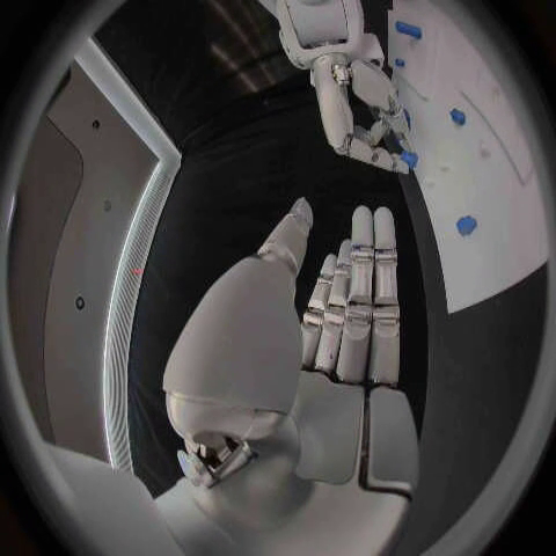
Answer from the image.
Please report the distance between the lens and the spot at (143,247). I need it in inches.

That's 40.2 in.

